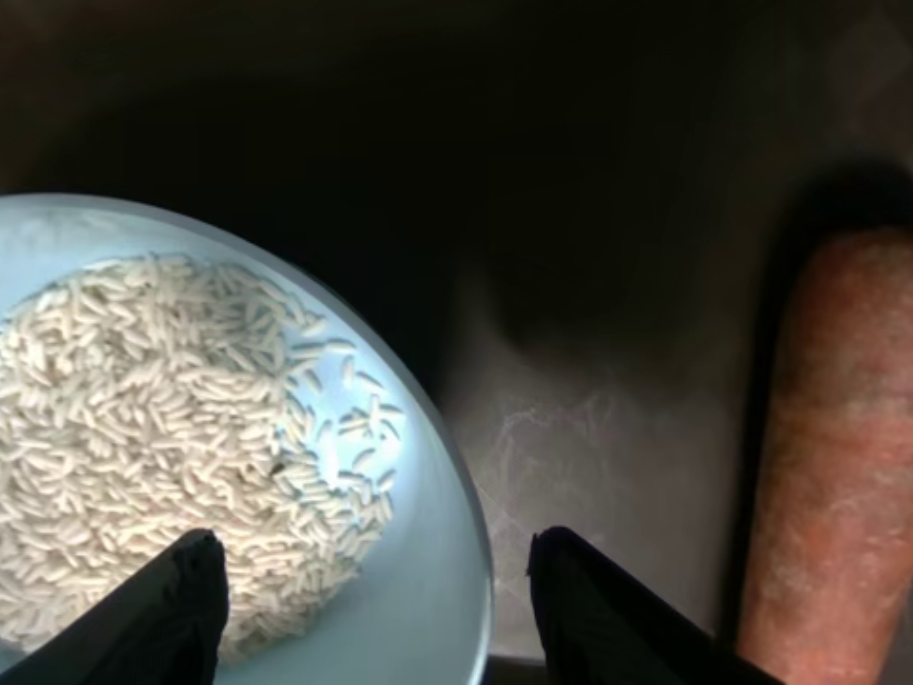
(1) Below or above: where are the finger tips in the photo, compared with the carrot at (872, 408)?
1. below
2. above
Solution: 1
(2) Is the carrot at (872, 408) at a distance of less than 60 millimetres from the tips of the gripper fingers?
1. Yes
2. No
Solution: 2
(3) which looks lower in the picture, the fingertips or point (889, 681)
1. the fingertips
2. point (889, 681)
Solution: 2
